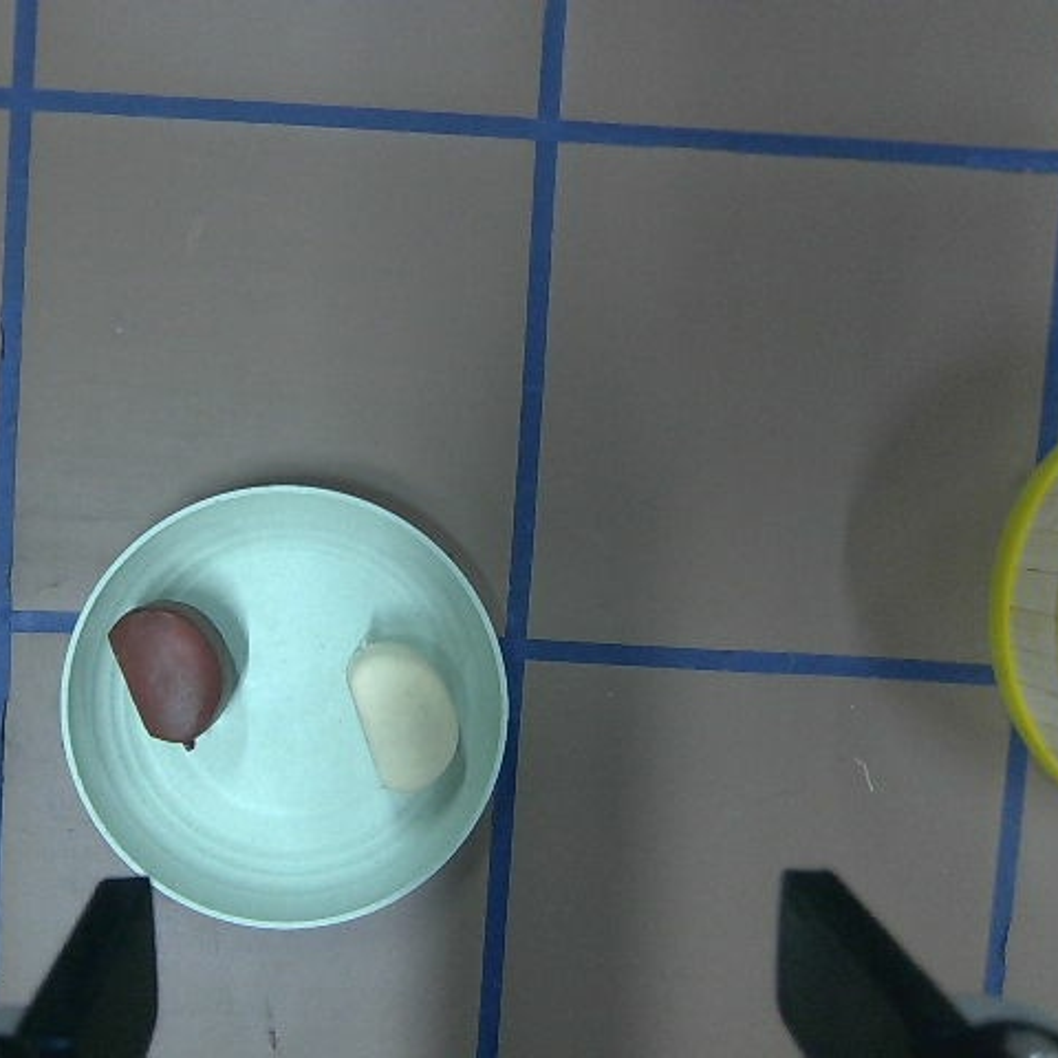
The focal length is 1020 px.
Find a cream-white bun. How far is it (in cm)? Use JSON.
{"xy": [402, 710], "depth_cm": 45.0}
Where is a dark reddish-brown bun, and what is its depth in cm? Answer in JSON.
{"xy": [173, 673], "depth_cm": 44.4}
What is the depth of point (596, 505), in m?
0.48
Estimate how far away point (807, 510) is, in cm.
48.1
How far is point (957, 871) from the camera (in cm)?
49.0
